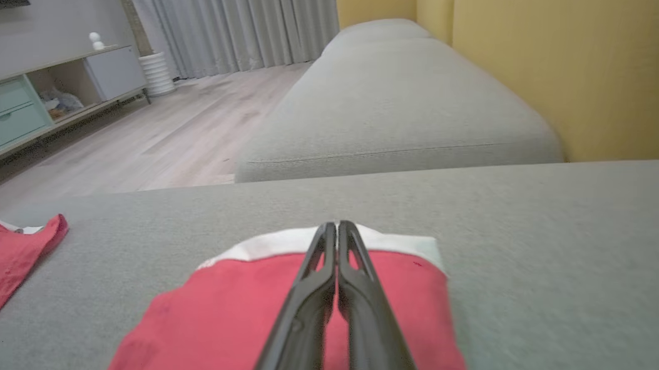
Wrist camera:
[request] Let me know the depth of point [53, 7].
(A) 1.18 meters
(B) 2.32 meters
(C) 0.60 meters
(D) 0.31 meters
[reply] B
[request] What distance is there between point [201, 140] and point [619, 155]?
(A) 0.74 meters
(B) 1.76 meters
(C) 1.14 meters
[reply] B
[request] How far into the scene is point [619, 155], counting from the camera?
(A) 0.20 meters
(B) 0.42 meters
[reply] B
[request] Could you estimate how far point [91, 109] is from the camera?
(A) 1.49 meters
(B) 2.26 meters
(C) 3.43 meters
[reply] B
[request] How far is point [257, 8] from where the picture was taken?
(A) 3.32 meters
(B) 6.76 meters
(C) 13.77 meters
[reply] A
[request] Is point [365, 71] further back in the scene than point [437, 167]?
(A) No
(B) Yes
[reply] B
